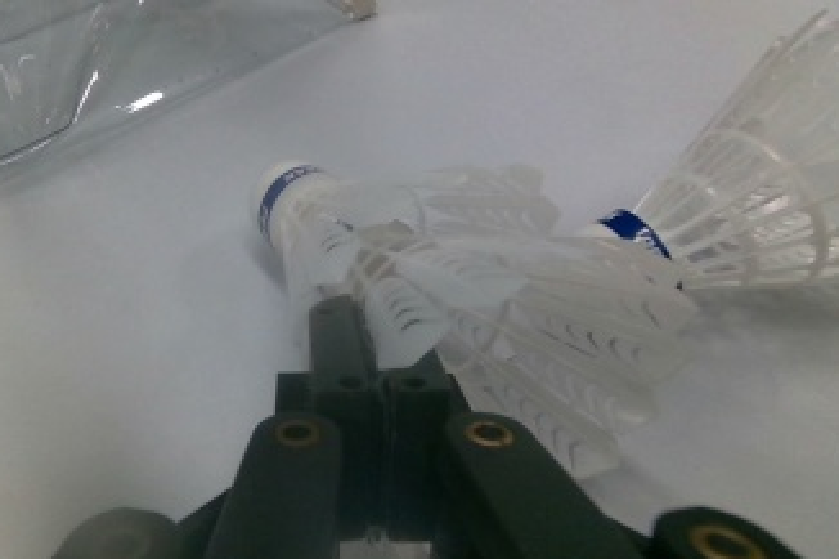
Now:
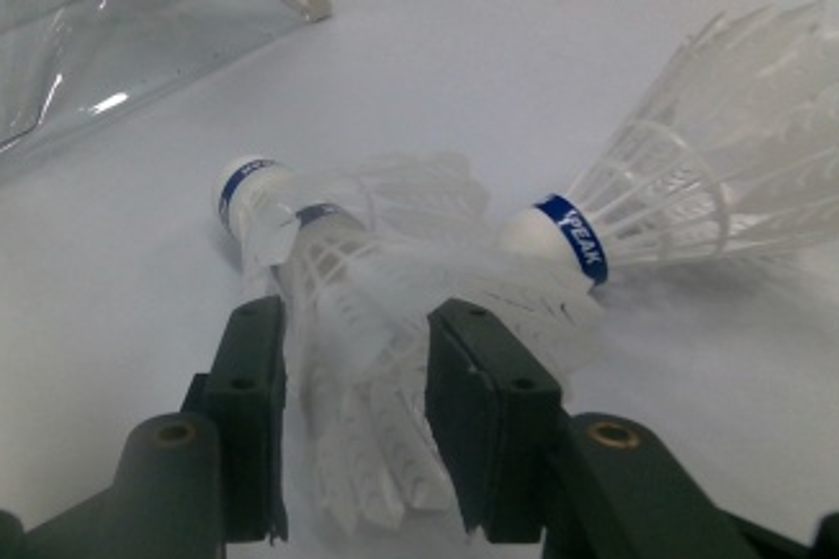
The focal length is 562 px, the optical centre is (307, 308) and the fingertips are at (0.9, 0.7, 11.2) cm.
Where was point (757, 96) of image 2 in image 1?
out of view
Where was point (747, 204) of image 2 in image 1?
out of view
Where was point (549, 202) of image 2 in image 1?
[617, 217]
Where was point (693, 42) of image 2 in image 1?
[788, 44]
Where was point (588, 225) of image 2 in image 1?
[661, 245]
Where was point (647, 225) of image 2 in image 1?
[726, 246]
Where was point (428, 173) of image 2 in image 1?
[488, 186]
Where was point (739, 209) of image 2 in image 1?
out of view
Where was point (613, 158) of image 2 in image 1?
[692, 171]
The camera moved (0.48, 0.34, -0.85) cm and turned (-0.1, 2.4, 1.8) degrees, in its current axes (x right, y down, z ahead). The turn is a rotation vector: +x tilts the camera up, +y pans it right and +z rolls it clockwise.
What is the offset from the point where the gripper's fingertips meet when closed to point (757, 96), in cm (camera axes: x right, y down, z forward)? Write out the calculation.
Match in image 1: out of view, so can't triangulate
Depth ~ 11.6 cm
Right of the camera = (x - centre x) * depth / focal length = (757 - 307) * 11.6 / 562 = 9.3 cm
Down from the camera = (y - centre y) * depth / focal length = (96 - 308) * 11.6 / 562 = -4.4 cm
Offset = (right, down, depth) - fingertips = (9.3, -4.4, 11.6) - (0.9, 0.7, 11.2) = (8.4, -5.1, 0.4) cm
If I closed now, would that point be between the fingertips? no
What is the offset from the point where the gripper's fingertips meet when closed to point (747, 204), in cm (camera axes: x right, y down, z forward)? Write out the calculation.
Match in image 1: out of view, so can't triangulate
Depth ~ 12.0 cm
Right of the camera = (x - centre x) * depth / focal length = (747 - 307) * 12.0 / 562 = 9.4 cm
Down from the camera = (y - centre y) * depth / focal length = (204 - 308) * 12.0 / 562 = -2.2 cm
Offset = (right, down, depth) - fingertips = (9.4, -2.2, 12.0) - (0.9, 0.7, 11.2) = (8.5, -2.9, 0.8) cm
If I closed now, would that point be between the fingertips? no
